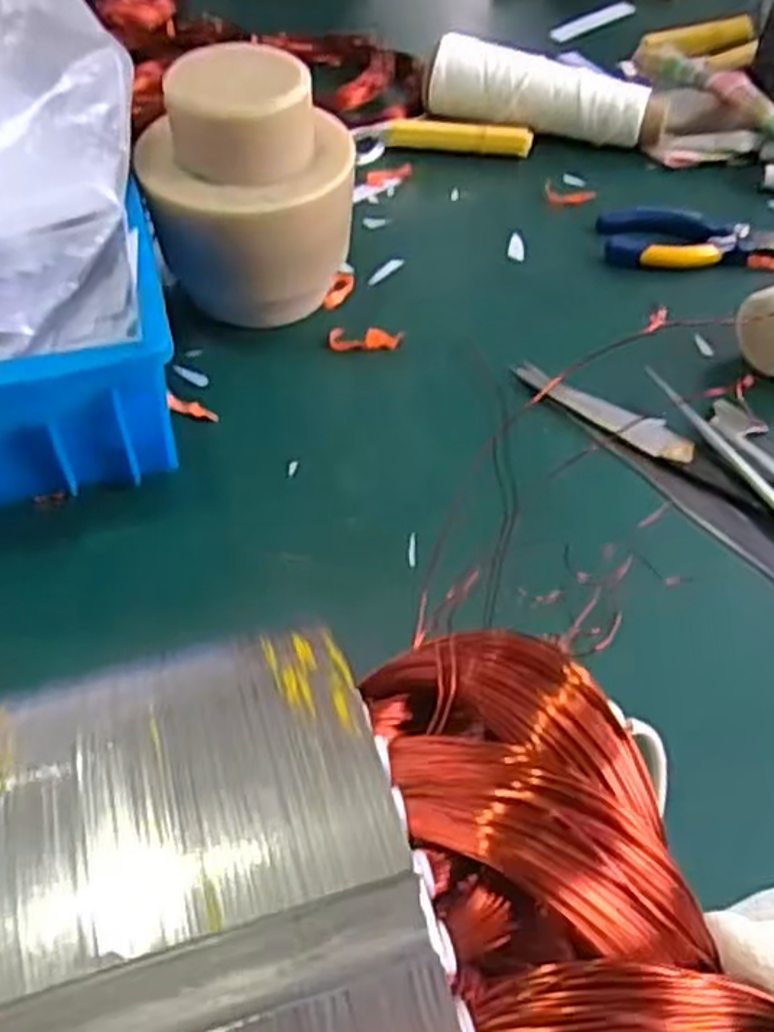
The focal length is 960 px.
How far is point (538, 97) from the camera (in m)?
0.650
